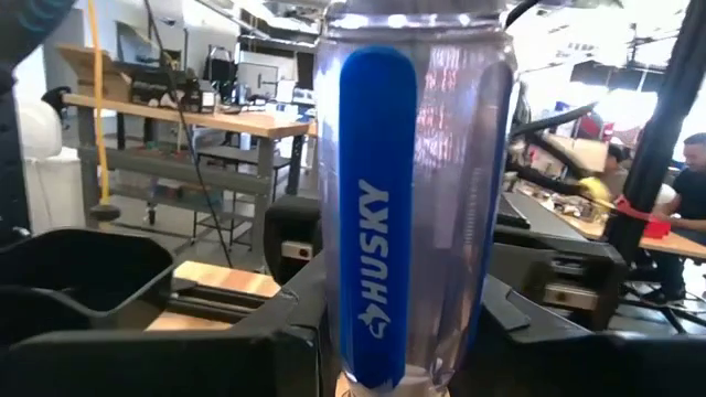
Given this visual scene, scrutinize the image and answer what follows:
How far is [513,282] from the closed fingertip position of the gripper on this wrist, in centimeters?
8.2

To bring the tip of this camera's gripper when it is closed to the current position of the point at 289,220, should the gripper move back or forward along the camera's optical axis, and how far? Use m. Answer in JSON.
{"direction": "forward", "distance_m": 0.088}

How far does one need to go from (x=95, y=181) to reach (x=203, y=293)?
2220mm

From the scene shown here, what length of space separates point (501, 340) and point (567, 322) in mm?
13

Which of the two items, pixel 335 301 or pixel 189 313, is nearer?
pixel 335 301

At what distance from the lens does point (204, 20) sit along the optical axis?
452.7 cm

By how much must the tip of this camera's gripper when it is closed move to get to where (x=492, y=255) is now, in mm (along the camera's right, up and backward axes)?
(53, -6, -55)

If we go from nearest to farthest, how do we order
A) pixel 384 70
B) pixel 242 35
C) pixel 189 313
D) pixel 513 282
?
1. pixel 384 70
2. pixel 513 282
3. pixel 189 313
4. pixel 242 35

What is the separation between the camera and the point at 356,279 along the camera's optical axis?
0.064 m

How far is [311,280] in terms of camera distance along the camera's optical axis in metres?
0.079

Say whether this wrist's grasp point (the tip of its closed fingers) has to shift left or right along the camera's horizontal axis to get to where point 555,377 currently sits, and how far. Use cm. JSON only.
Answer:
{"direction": "right", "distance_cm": 1.7}

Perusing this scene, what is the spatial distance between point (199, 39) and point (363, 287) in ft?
17.614

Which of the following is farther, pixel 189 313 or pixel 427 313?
pixel 189 313

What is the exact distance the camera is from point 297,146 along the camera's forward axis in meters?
2.550

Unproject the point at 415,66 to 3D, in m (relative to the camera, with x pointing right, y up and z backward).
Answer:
(0.008, 0.019, -0.051)

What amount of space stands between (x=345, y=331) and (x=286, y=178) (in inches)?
100.66

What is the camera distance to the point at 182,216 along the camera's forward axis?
3.009 metres

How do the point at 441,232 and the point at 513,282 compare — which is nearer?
the point at 441,232

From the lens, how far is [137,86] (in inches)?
80.25

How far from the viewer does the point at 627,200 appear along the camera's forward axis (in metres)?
0.502

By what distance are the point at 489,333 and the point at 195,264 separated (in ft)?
2.630

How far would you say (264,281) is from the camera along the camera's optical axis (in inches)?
29.18

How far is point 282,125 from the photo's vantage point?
7.022 feet

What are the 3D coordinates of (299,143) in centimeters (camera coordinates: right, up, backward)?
(-40.3, 41.6, -256.0)

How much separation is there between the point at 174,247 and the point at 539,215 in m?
2.293

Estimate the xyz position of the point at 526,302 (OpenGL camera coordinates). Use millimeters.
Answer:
(34, -20, -71)

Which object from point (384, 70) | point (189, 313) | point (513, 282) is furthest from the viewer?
point (189, 313)
